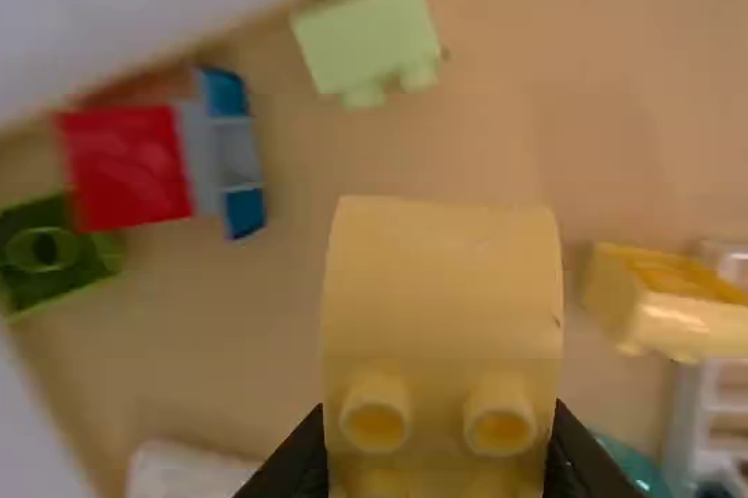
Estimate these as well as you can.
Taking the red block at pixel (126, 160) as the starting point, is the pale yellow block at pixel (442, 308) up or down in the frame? Down.
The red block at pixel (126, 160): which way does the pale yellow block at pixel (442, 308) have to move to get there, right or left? Left.
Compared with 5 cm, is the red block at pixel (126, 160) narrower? Yes.
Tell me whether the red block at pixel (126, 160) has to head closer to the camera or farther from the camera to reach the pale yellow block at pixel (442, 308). Closer.
